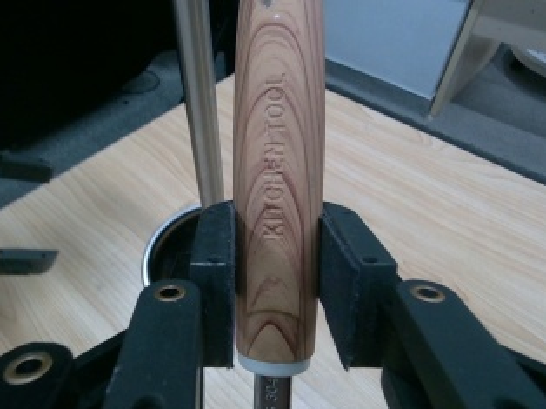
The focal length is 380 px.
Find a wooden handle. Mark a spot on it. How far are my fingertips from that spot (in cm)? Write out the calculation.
Where the fingertips would meet: pixel (272, 237), depth ≈ 11.2 cm
Wooden handle: pixel (280, 61), depth ≈ 9.2 cm
Ahead = object depth - fingertip depth = 9.2 - 11.2 = -2.0 cm
Right of the fingertips ≈ 0.0 cm
Down from the fingertips ≈ -4.4 cm
Distance = √(ahead² + right² + down²) = √((-2.0)² + 0.0² + (-4.4)²) = 4.8 cm
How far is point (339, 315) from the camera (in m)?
0.083
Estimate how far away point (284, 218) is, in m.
0.094
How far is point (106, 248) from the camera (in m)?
0.378
